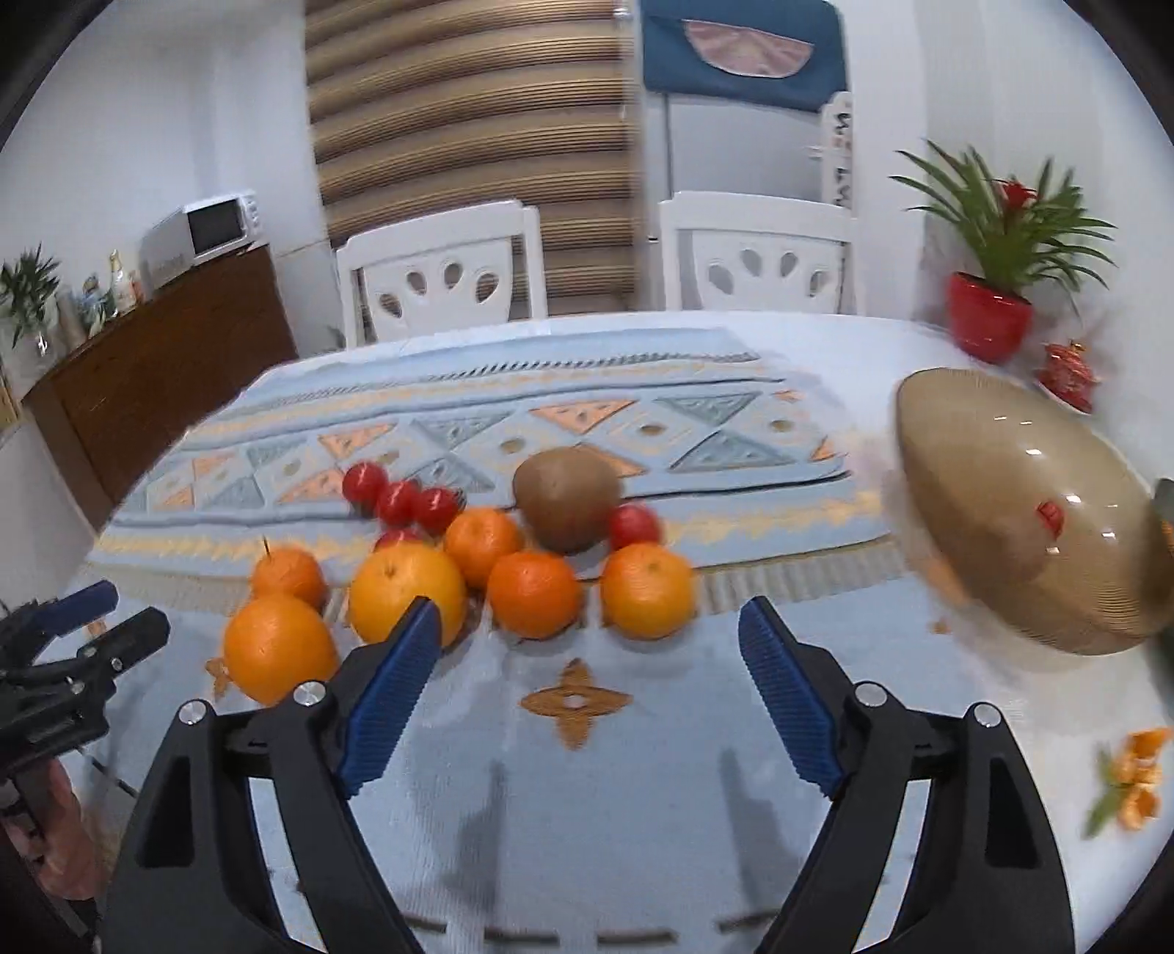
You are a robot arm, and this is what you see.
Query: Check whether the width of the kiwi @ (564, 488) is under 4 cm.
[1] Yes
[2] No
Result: [2]
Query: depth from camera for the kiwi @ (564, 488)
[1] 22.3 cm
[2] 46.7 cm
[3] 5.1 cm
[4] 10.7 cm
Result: [1]
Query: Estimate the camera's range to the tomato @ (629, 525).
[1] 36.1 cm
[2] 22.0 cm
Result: [2]
